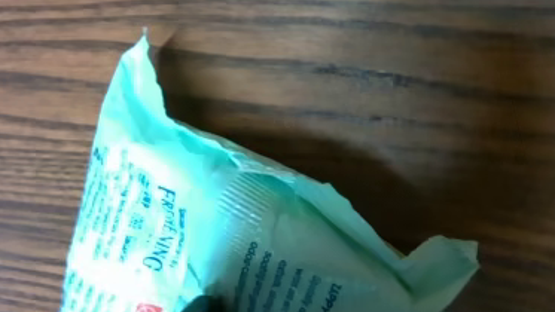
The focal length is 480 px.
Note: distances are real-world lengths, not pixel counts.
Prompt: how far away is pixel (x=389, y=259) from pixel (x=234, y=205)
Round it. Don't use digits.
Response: three centimetres

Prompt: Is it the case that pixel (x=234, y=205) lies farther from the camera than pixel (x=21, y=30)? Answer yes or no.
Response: no

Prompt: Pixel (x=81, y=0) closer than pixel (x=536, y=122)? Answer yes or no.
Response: no

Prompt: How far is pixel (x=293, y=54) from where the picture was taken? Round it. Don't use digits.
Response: ten centimetres

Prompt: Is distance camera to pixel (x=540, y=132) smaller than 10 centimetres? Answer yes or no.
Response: yes

